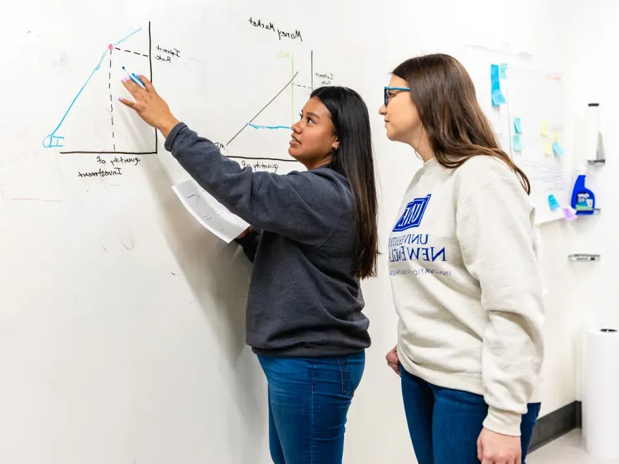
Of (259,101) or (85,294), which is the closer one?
(85,294)

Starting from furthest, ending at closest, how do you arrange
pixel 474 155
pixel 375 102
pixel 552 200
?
pixel 552 200 → pixel 375 102 → pixel 474 155

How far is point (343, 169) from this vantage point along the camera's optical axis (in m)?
1.55

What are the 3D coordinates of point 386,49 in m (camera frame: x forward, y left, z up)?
(2.20, -0.27, 0.65)

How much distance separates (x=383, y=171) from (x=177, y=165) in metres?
0.90

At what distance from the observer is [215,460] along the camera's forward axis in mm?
1674

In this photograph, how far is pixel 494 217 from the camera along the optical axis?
1.12m

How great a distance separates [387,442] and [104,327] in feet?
4.12

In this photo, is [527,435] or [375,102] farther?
[375,102]

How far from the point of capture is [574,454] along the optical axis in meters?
3.00

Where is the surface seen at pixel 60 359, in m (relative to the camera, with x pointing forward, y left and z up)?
(1.35, 0.55, -0.28)

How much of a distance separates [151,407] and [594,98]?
2.79 m

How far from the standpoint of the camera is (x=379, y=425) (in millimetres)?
2221

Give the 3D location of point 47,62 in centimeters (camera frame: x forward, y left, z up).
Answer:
(132, 57, 37)

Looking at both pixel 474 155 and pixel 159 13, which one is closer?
pixel 474 155

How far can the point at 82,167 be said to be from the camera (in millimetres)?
1382

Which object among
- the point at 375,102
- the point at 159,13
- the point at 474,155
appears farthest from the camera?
the point at 375,102

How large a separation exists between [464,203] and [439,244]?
9 cm

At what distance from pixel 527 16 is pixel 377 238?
6.30ft

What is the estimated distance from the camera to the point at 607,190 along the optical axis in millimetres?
3226

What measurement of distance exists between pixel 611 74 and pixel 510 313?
2.59 meters

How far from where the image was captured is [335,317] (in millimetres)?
1520

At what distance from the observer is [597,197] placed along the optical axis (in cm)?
325
